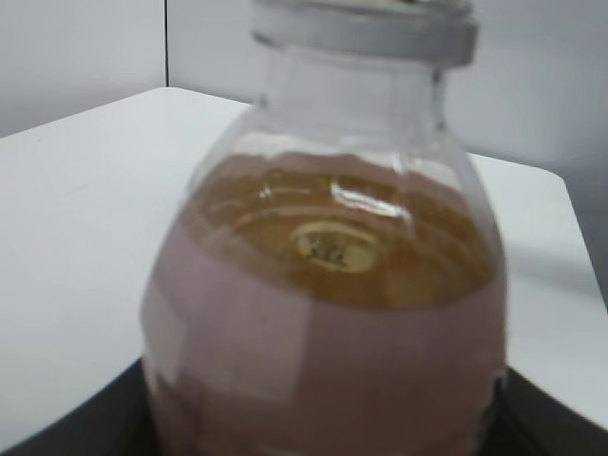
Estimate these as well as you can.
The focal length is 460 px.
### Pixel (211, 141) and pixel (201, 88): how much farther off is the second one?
Roughly 6.1 inches.

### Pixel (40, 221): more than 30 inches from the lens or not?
nope

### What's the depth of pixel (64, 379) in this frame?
7.4 inches or so.

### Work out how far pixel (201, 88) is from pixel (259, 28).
About 4.4 inches, straight-line.

